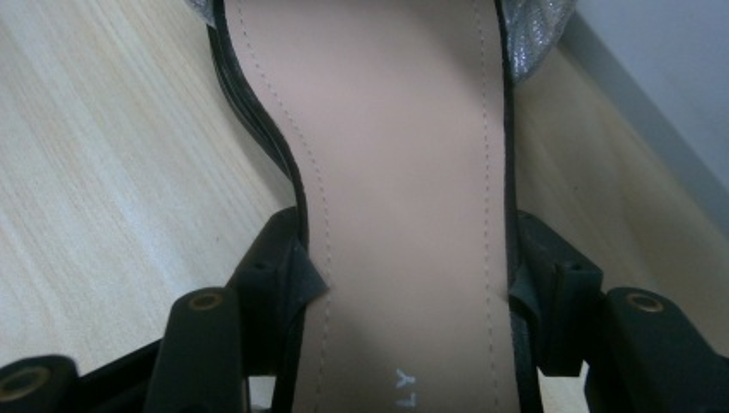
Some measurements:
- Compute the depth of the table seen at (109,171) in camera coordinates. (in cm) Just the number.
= 12.8
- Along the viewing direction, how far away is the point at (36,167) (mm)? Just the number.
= 129
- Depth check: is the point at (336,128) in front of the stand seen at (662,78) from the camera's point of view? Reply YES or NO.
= YES.
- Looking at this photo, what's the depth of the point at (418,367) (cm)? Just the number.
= 7.3
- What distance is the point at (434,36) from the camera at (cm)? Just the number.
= 9.2
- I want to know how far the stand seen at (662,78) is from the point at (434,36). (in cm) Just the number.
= 8.3
